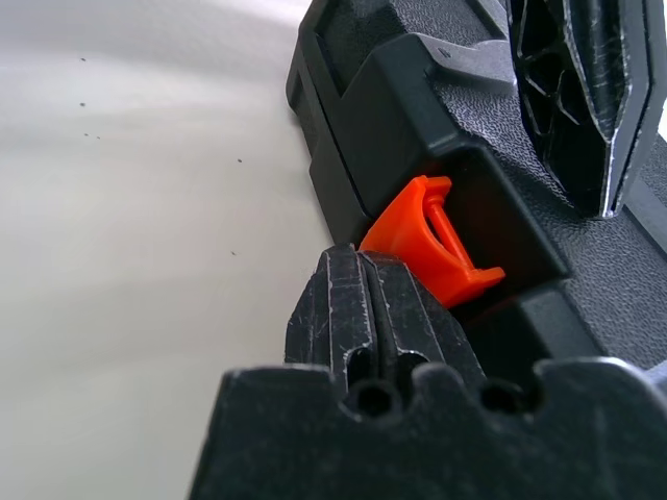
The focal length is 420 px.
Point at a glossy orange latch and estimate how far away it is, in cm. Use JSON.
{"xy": [436, 257], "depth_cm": 9.1}
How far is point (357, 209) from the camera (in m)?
0.12
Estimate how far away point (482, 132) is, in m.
0.10
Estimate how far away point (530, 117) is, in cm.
10.7
